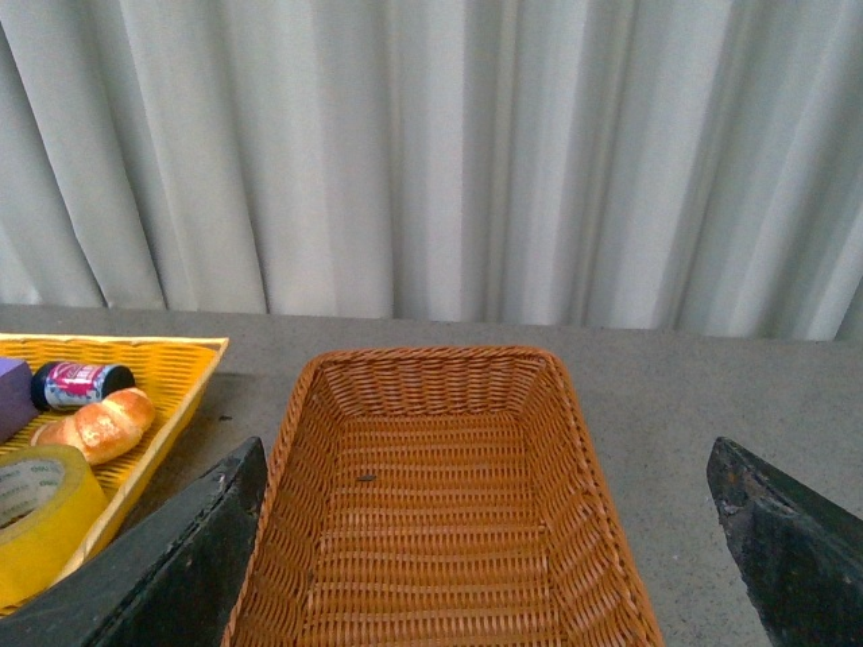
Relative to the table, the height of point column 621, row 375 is 0 mm.
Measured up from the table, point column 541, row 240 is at 109 mm.
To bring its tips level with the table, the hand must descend 270 mm.
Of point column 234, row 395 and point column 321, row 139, point column 234, row 395 is lower.
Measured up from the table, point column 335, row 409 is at 26 mm.
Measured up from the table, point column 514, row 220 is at 128 mm.
